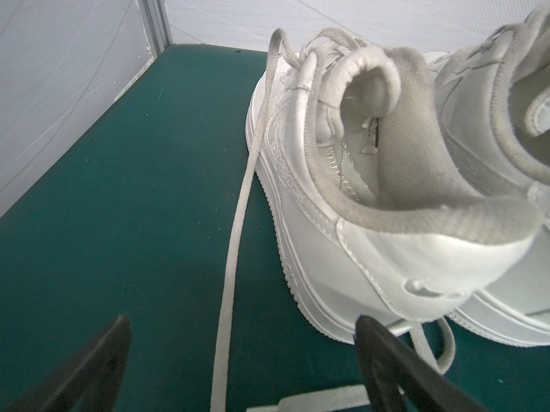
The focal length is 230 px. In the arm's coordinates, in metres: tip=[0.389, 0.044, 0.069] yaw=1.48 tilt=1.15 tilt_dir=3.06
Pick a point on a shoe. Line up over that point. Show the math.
Shoe: at (505, 83)
Where the gripper would land: (246, 353)
Error right in the picture ≈ 0.132 m
Error up in the picture ≈ 0.094 m
Picture right, in the arm's axes = (cos(yaw), sin(yaw)) = (cos(1.48), sin(1.48)) = (0.091, 0.996)
Picture up, in the arm's axes = (-sin(yaw), cos(yaw)) = (-0.996, 0.091)
Move = error right × picture right + error up × picture up = 0.132 × (0.091, 0.996) + 0.094 × (-0.996, 0.091) = (-0.082, 0.140) m
Goal = tip + move = (0.389, 0.044) + (-0.082, 0.140) = (0.307, 0.184) m
Distance to move = √((-0.082)² + 0.140²) = 0.162 m
Already lined up (within 0.02 m)? 0.162 ≥ 0.02, so no
